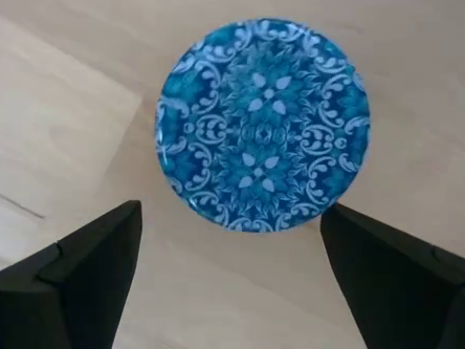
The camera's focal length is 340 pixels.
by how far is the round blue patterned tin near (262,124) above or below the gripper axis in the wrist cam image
About 1.4 inches up.
